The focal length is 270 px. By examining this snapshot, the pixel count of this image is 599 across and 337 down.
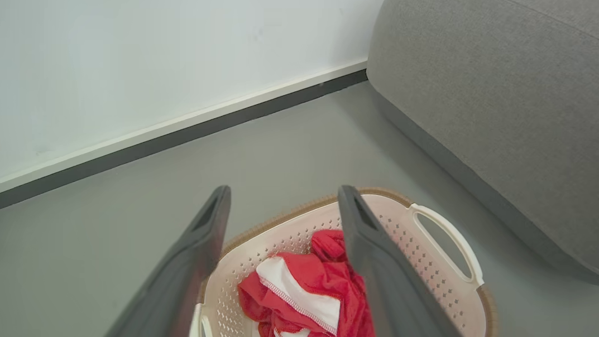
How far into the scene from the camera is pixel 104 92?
1.587 feet

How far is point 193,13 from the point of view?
47.7 cm

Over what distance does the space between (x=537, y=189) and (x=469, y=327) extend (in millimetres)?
218

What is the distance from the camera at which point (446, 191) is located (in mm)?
546

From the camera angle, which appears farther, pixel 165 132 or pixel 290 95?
pixel 290 95

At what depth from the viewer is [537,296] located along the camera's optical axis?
419 mm

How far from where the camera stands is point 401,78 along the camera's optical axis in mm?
510

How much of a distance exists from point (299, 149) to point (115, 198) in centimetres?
40.7

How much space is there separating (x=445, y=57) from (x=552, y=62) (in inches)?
5.29

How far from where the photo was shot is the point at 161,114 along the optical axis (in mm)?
566

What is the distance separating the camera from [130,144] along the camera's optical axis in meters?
0.560

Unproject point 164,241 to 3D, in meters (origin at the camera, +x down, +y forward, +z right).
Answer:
(0.134, 0.478, -0.247)

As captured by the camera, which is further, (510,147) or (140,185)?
(140,185)

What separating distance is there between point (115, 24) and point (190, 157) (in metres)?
0.283

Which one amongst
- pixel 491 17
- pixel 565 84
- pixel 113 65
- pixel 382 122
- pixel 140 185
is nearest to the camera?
pixel 565 84

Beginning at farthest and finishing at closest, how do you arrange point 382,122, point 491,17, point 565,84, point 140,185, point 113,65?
point 382,122, point 140,185, point 113,65, point 491,17, point 565,84

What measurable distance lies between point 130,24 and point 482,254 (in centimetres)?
71.1

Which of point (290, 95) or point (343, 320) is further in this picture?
point (290, 95)

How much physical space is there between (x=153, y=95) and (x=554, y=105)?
63.1cm

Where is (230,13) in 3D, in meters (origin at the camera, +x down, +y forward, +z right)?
(-0.288, 0.507, -0.126)

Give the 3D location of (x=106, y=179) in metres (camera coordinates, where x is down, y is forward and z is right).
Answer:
(0.023, 0.566, -0.424)

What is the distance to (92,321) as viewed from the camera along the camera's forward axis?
38.6cm

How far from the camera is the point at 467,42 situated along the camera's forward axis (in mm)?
393
